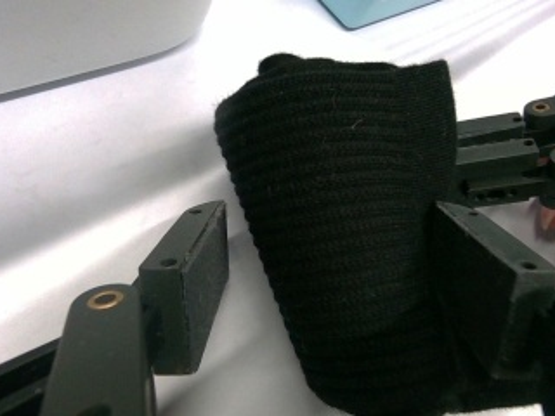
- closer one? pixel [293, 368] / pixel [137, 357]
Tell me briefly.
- Of the two, pixel [293, 368] and pixel [137, 357], the one nearest the camera is pixel [137, 357].
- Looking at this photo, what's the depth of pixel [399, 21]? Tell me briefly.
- In this image, the depth of pixel [399, 21] is roughly 200 millimeters.
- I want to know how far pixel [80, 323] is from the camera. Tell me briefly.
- In camera coordinates, pixel [80, 323] has a depth of 56 millimeters.
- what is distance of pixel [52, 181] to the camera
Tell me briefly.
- From the viewpoint of this photo, pixel [52, 181] is 103 millimeters away.
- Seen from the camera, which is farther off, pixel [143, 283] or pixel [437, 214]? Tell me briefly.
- Between pixel [437, 214] and pixel [143, 283], the one that lies farther from the camera is pixel [437, 214].
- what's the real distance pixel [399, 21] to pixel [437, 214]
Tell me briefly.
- The vector from pixel [399, 21] to pixel [437, 214] has a length of 155 millimeters.
